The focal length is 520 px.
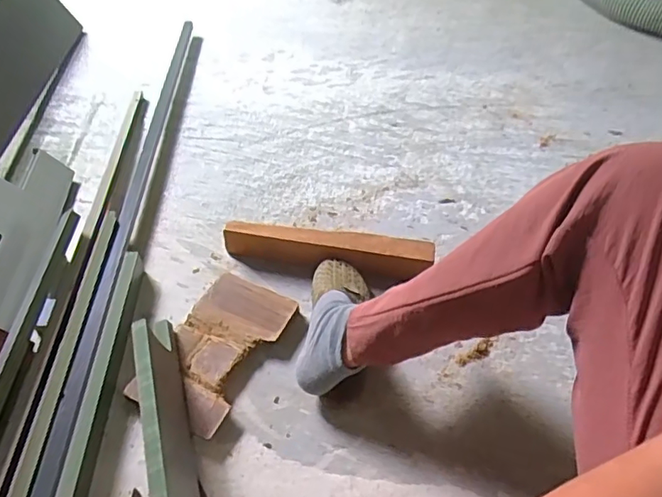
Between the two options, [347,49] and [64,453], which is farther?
[347,49]

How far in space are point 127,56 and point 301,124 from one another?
1.624 ft

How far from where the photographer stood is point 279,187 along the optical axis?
948 millimetres

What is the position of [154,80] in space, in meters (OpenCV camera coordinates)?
(-0.402, -0.382, 1.193)

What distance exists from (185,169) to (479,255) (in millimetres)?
656

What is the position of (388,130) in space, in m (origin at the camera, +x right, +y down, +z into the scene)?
(0.119, -0.242, 1.079)

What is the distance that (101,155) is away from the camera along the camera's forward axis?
1.002 metres

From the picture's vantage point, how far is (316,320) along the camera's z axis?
0.650m

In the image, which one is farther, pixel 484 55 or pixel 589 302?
pixel 484 55

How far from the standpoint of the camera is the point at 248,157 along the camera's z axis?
3.310 feet

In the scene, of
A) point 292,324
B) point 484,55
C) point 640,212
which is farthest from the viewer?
point 484,55

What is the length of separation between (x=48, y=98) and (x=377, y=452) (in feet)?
3.369

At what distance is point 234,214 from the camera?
0.895 meters

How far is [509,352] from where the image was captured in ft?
2.361

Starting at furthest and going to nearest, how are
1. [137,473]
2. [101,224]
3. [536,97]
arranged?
[536,97]
[101,224]
[137,473]

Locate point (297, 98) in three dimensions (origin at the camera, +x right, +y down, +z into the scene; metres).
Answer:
(-0.075, -0.334, 1.167)

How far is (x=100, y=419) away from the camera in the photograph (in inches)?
24.65

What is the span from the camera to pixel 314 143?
41.30 inches

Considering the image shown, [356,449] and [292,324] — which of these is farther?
[292,324]

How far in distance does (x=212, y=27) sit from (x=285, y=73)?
288 millimetres

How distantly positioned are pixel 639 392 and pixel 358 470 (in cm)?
33.3

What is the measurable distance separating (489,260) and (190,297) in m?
0.452

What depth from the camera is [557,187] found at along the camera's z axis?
1.528 ft
